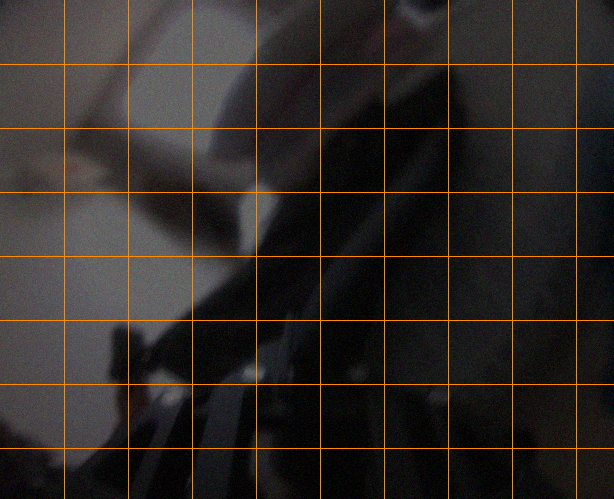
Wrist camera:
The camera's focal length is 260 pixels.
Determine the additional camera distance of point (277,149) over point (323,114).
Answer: Something like 14.5 centimeters.
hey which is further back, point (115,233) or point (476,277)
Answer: It would be point (115,233).
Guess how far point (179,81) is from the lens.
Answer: The depth is 225.8 centimeters.
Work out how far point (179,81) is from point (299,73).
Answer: Around 238.5 centimeters, point to point.
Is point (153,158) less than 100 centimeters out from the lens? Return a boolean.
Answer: False
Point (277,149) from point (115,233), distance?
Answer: My estimate is 166.4 centimeters.
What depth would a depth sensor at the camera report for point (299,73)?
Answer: Around 79.4 centimeters.
